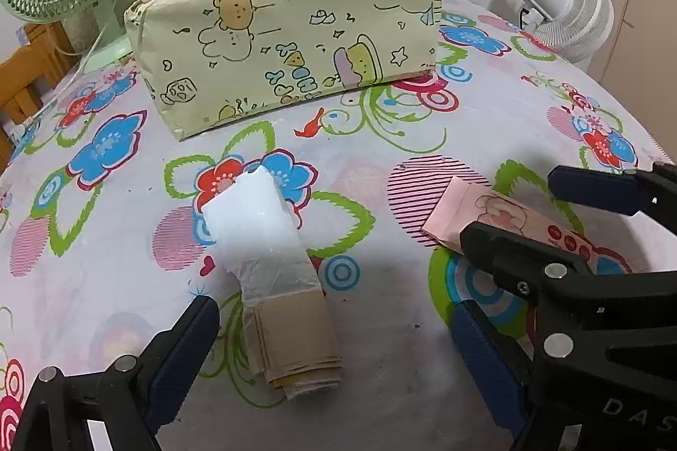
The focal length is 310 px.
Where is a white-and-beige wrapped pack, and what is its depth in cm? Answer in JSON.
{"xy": [280, 290], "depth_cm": 11.1}
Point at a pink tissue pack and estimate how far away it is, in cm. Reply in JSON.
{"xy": [508, 219], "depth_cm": 12.8}
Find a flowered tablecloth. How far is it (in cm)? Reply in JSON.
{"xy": [432, 391], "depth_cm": 9.8}
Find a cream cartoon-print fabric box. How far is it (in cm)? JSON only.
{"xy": [290, 33], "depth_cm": 15.3}
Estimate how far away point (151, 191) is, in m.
0.166
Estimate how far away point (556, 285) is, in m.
0.066
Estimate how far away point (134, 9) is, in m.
0.110
